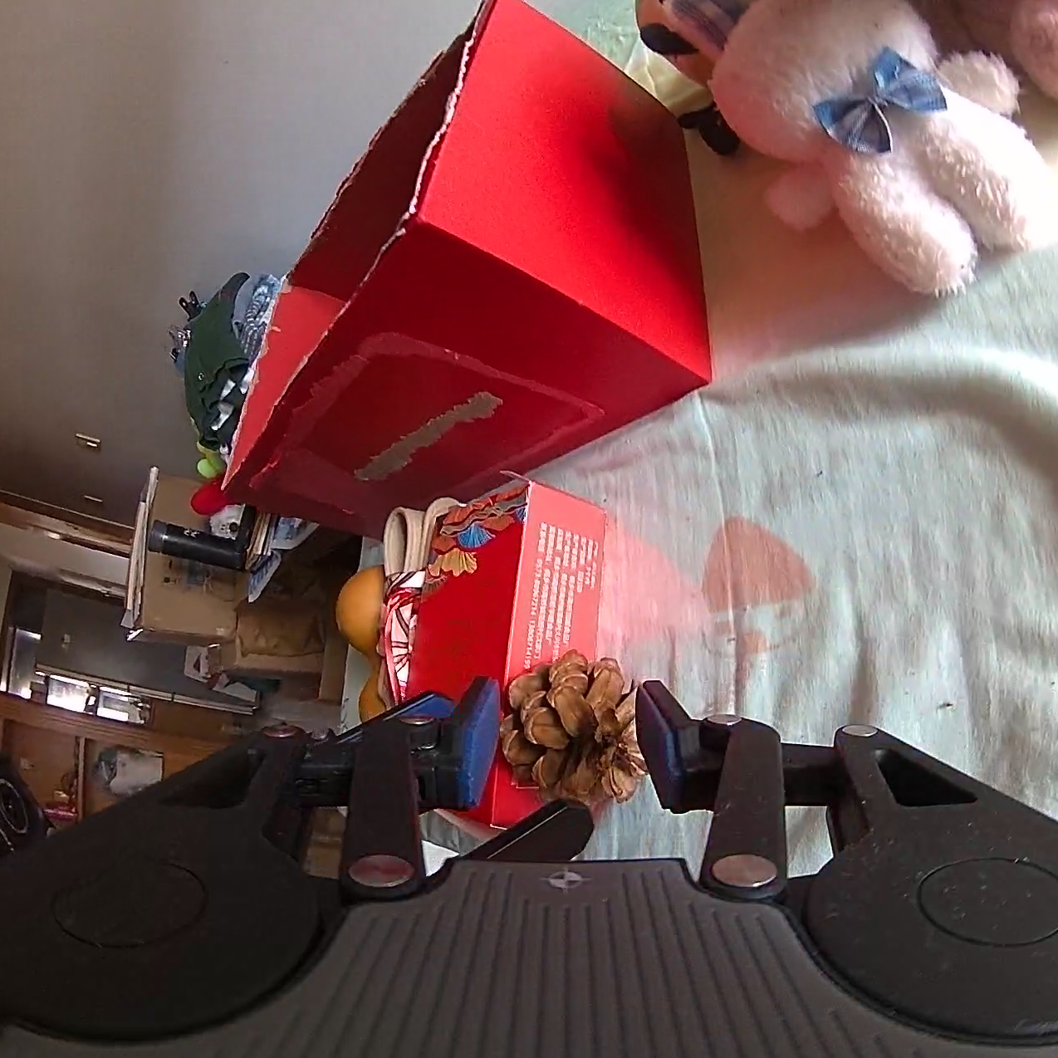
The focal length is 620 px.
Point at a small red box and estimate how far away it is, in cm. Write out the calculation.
Location: (542, 614)
Endpoints: (500, 683), (517, 481)
Size in the image = sqrt((517 - 500)^2 + (683 - 481)^2) = 203 px
True size: about 7.7 cm
Distance from the camera = focal length * true size / size in the image = 620 * 7.7 / 203 = 23.5 cm
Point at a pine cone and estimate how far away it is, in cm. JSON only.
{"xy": [571, 732], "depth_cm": 18.1}
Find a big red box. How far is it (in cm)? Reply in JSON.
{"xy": [534, 274], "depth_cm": 17.9}
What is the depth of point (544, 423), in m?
0.264
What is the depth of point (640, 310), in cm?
21.1
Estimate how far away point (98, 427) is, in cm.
137.9
